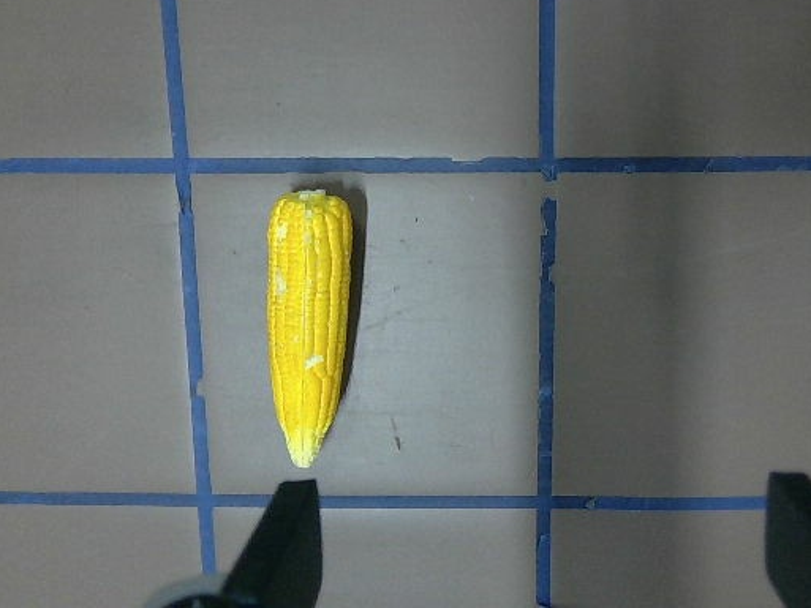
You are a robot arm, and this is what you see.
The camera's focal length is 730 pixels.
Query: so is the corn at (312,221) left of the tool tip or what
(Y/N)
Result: Y
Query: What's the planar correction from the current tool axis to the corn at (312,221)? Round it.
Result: Go 11 cm left and 3 cm up.
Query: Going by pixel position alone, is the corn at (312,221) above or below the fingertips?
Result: In the picture, the corn at (312,221) is above the fingertips.
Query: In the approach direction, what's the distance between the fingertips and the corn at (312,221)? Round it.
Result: The corn at (312,221) is 28 cm ahead.
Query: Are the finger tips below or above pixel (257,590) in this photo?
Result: The finger tips appear above pixel (257,590) in the photo.
